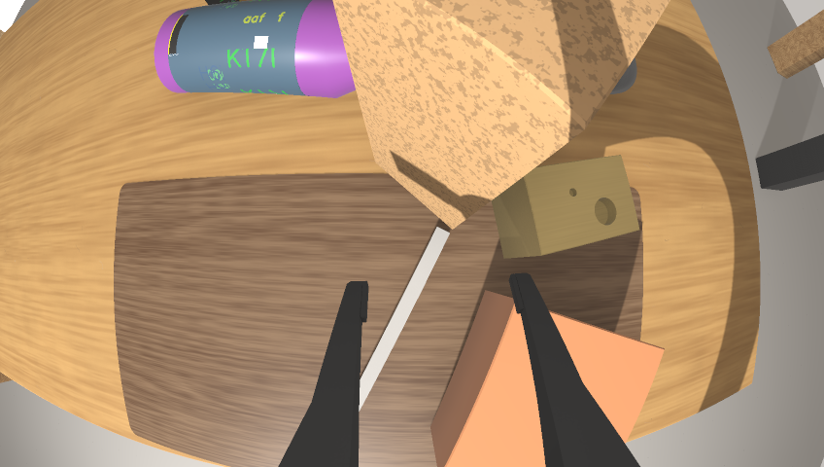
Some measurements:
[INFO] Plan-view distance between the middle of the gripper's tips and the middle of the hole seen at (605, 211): 9.7 cm
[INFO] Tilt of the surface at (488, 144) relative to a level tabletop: 90°
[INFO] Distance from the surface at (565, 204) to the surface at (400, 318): 12.0 cm
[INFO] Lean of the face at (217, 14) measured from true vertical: 81°
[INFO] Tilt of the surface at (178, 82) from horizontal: 78°
